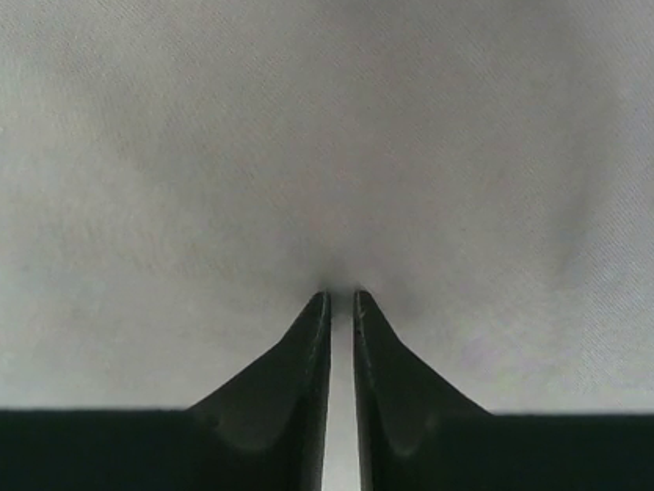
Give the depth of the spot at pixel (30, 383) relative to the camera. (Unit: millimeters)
180 mm.
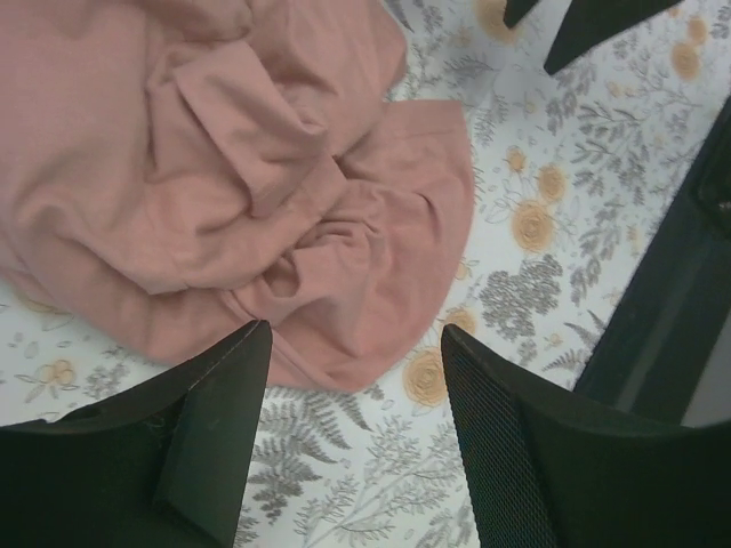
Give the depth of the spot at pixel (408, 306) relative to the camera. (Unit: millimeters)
300 mm.
